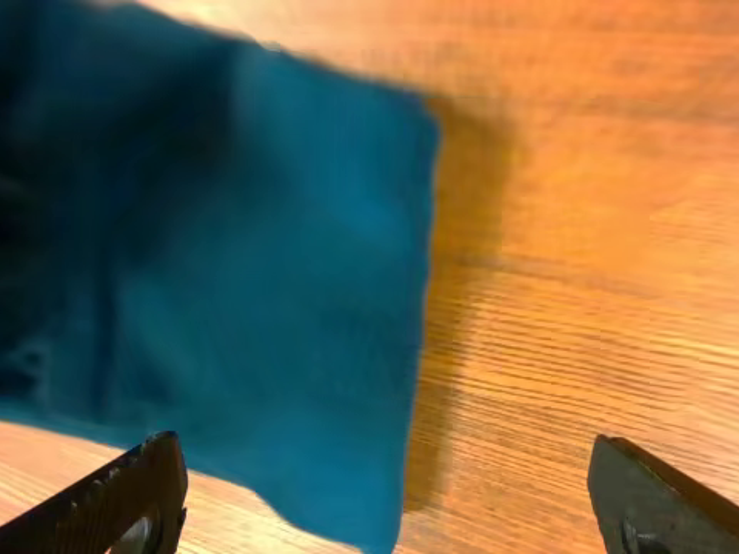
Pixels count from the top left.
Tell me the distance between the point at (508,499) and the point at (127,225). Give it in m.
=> 0.222 meters
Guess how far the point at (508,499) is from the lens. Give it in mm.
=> 206 millimeters
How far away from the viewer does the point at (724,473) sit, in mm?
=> 173 millimeters
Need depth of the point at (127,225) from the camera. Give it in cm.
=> 25.8 centimeters
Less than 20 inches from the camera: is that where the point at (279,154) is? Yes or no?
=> yes
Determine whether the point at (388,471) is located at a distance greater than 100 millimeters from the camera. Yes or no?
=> yes
